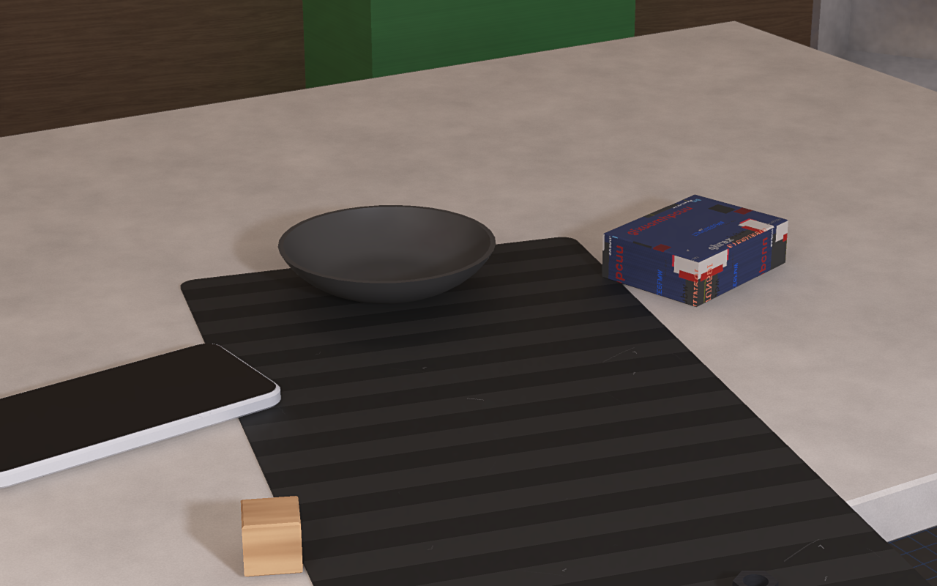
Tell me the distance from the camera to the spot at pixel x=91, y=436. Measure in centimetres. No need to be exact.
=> 87
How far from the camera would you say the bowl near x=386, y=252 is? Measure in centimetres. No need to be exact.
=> 110
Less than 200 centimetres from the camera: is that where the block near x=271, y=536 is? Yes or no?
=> yes
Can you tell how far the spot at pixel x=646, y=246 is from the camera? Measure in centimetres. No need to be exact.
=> 105
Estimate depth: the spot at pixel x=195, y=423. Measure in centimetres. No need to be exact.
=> 90
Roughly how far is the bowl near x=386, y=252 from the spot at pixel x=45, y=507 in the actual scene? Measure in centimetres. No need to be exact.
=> 33
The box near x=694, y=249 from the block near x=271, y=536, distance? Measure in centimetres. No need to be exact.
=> 36
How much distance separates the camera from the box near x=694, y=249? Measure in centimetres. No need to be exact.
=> 104
